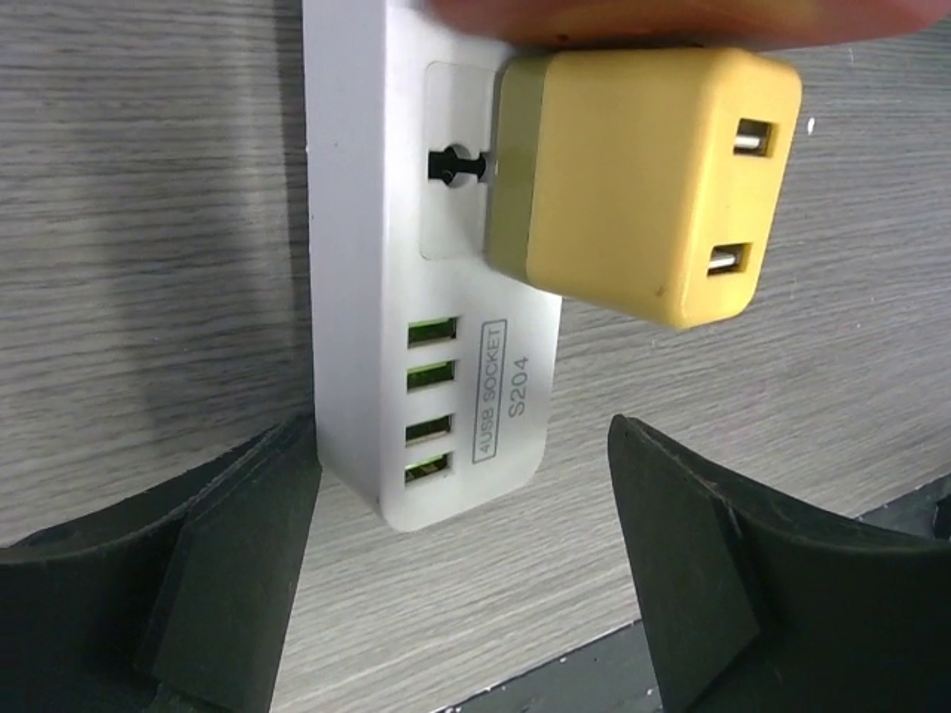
(1) Numbering the items starting from the image's left edge, which gets number 1, the white power strip located at (x=434, y=422) or the yellow plug located at (x=642, y=159)?
Solution: The white power strip
(2) With x increasing rightward in the image, would sorting the list [the yellow plug located at (x=642, y=159), the white power strip located at (x=434, y=422)] by descending x leave it unchanged?
Solution: Yes
